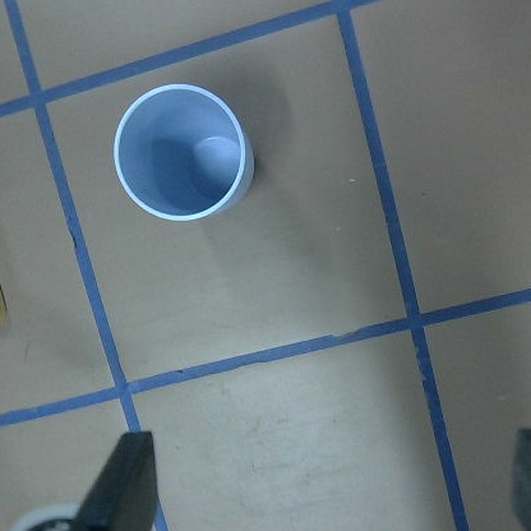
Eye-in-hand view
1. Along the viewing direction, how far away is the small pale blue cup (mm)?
440
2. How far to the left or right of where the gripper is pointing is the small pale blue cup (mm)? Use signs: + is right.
-96
